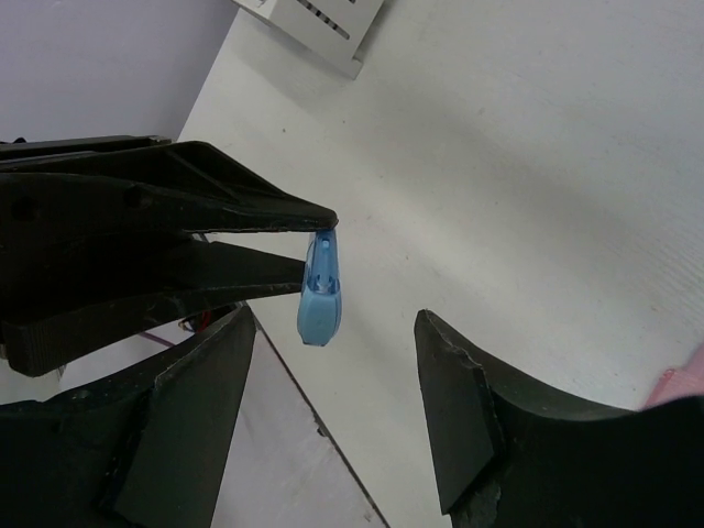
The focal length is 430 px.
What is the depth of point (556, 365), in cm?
33.0
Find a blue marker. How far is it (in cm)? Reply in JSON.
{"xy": [321, 299], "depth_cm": 14.2}
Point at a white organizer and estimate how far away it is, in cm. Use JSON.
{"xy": [331, 28], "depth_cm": 44.4}
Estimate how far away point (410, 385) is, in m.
0.409
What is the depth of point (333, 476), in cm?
45.2
